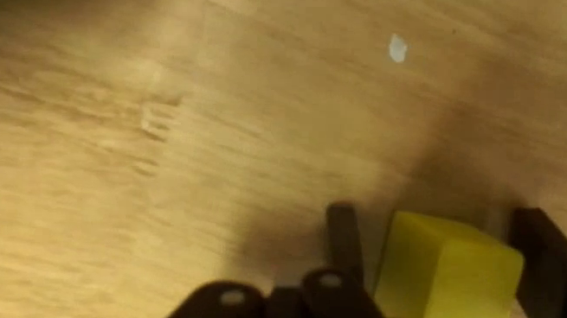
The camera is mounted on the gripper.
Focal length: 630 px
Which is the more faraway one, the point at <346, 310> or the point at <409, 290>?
The point at <409, 290>
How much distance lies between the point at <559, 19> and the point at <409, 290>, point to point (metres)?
Approximately 0.075 meters
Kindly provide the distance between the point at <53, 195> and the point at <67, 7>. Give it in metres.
Approximately 0.048 meters
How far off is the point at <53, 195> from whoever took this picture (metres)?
Approximately 0.170 meters
